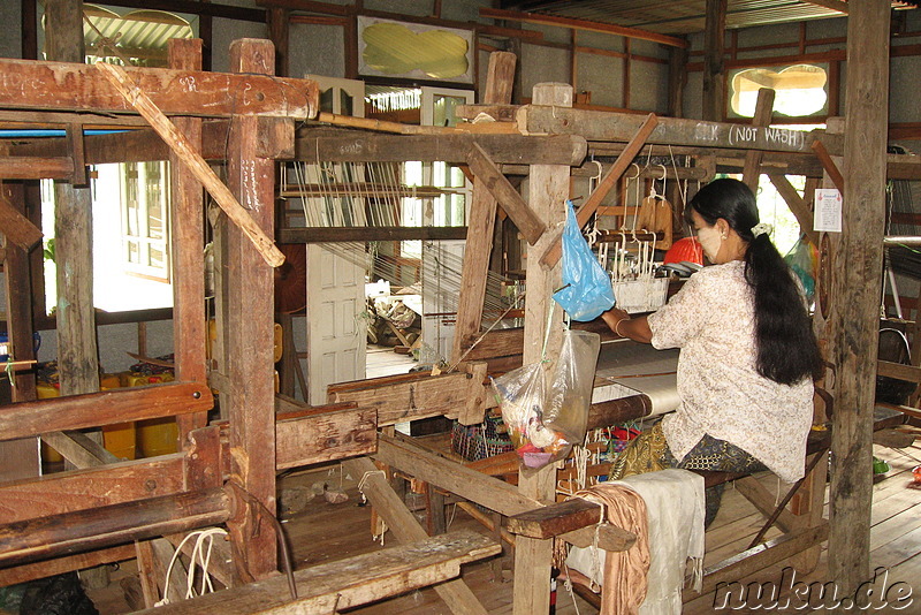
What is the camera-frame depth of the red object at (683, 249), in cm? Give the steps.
Edges: (663, 259), (703, 259)
Physical size across the view ~ 20.1 cm
Size in pixels = 703 - 663 = 40 px
Focal length ~ 830 px
Depth = focal length * physical size / size in pixels = 830 * 20.1 / 40 = 417.1 cm
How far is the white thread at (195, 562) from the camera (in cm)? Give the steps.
Edges: (224, 529), (153, 606)
Physical size across the view ~ 30.4 cm
Size in pixels = sqrt((224 - 153)**2 + (606 - 529)**2) = 105 px
Depth = focal length * physical size / size in pixels = 830 * 30.4 / 105 = 240.3 cm
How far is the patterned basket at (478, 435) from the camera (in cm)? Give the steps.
Edges: (451, 449), (508, 434)
Physical size across the view ~ 37.0 cm
Size in pixels = sqrt((508 - 451)**2 + (449 - 434)**2) = 59 px
Depth = focal length * physical size / size in pixels = 830 * 37.0 / 59 = 520.5 cm
